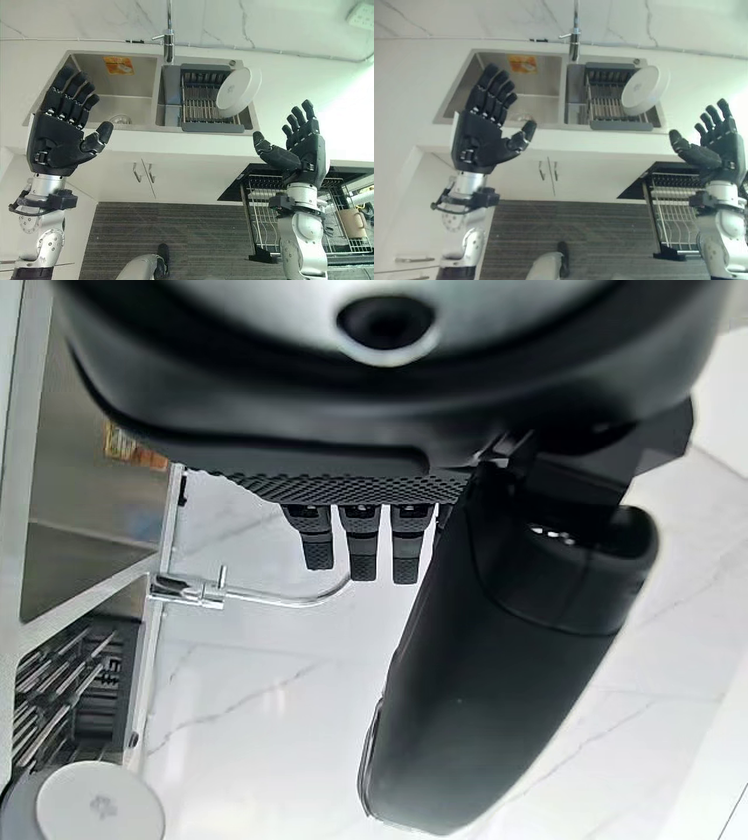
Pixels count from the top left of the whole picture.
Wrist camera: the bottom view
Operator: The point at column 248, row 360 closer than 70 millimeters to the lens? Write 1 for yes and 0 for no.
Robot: 1
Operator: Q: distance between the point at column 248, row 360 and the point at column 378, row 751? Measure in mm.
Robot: 83 millimeters
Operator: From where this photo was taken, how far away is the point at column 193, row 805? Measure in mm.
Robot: 756 millimeters
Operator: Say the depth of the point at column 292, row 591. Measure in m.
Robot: 0.709 meters
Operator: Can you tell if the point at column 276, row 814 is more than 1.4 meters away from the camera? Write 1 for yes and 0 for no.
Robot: 0
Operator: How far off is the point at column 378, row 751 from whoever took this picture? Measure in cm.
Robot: 8.6 centimeters
